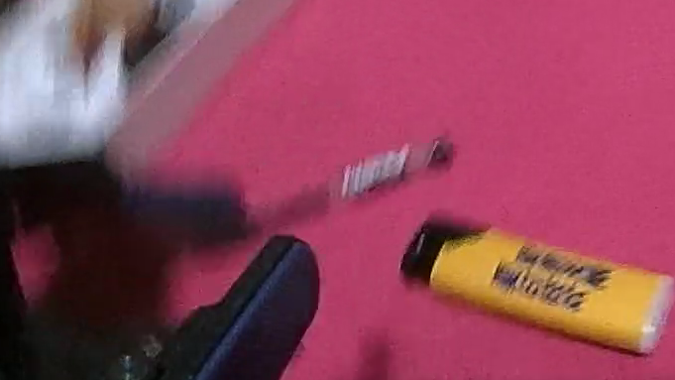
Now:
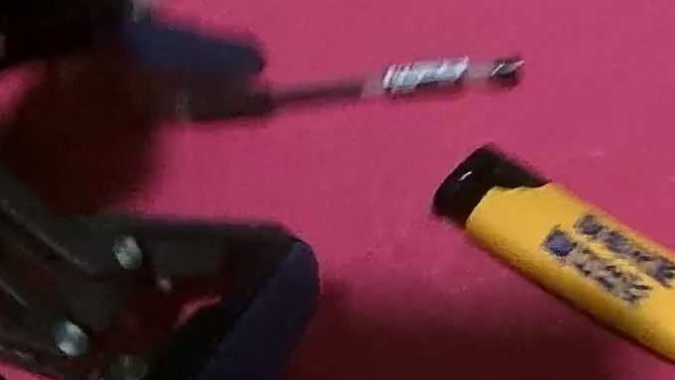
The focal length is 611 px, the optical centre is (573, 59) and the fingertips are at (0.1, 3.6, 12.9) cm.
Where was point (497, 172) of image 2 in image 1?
[445, 230]
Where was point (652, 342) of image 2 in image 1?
[599, 337]
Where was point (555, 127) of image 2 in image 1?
[489, 184]
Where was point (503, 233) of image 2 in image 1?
[460, 280]
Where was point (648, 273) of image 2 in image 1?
[583, 281]
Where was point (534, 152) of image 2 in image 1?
[474, 206]
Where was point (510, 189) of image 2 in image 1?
[459, 241]
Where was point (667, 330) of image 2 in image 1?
[609, 324]
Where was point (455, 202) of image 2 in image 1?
[417, 265]
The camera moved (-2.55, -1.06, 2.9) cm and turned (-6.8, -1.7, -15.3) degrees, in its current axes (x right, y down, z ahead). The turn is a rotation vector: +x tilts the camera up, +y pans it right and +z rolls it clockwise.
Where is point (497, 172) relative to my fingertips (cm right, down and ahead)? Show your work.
In image 1: (445, 230)
Lens distortion: too large to triangulate
Depth ≈ 16.7 cm
Right of the camera = (x − centre x) × depth / focal length = (497 − 573) × 16.7 / 611 = -2.1 cm
Down from the camera = (y − centre y) × depth / focal length = (172 − 59) × 16.7 / 611 = 3.1 cm
Offset = (right, down, depth) − fingertips = (-2.1, 3.1, 16.7) − (0.1, 3.6, 12.9) = (-2.2, -0.5, 3.8) cm
If I closed now, would that point be between the fingertips? no
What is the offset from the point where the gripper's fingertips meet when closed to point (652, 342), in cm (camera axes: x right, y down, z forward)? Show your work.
In image 1: (599, 337)
Lens distortion: too large to triangulate
Depth ≈ 14.1 cm
Right of the camera ≈ 2.0 cm
Down from the camera ≈ 7.1 cm
Offset = (right, down, depth) − fingertips = (2.0, 7.1, 14.1) − (0.1, 3.6, 12.9) = (1.9, 3.5, 1.2) cm
If I closed now, would that point be between the fingertips? no
